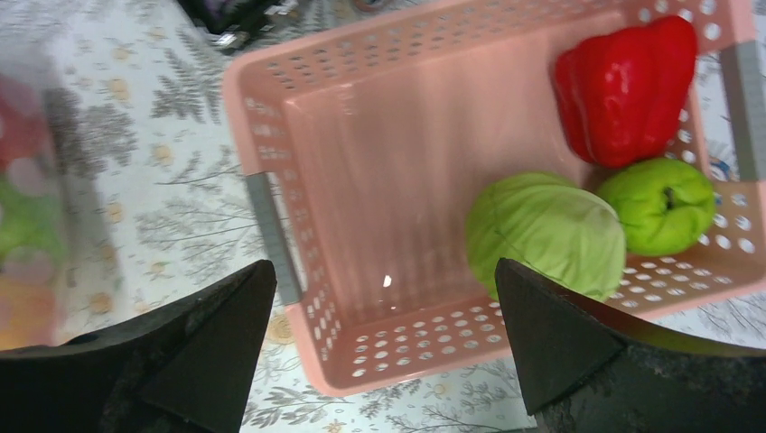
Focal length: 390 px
A curtain is lowered over the photo from its top edge. Which of the pale-green plastic cabbage or the red pepper at <623, 76> gets covered first? the red pepper
Would the pale-green plastic cabbage mostly fit inside a crop of the image's left half? no
